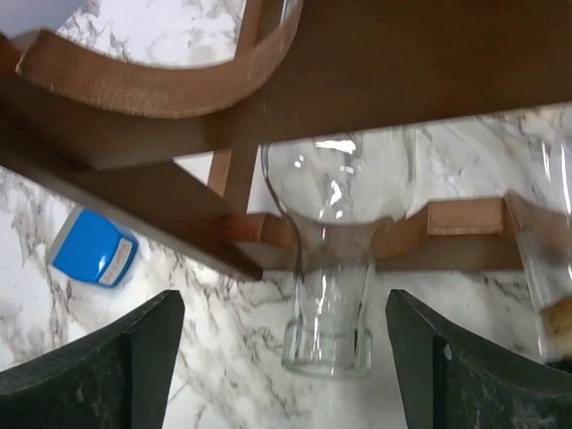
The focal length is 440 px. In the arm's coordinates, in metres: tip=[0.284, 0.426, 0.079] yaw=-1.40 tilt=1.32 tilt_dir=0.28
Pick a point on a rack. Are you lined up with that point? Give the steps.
Rack: pixel (81, 118)
Going straight down, the gripper lands at: (294, 305)
Gap right in the picture ≈ -0.022 m
Gap up in the picture ≈ 0.028 m
Picture right, in the arm's axes = (cos(yaw), sin(yaw)) = (cos(-1.40), sin(-1.40)) = (0.170, -0.985)
Picture up, in the arm's axes = (-sin(yaw), cos(yaw)) = (0.985, 0.170)
Move = gap right * picture right + gap up * picture up = -0.022 * (0.170, -0.985) + 0.028 * (0.985, 0.170) = (0.024, 0.026) m
New position = tip + move = (0.284, 0.426) + (0.024, 0.026) = (0.308, 0.452) m
Distance to move = sqrt(0.024^2 + 0.026^2) = 0.035 m
Lined up (within 0.02 m)? 0.035 >= 0.02, so no
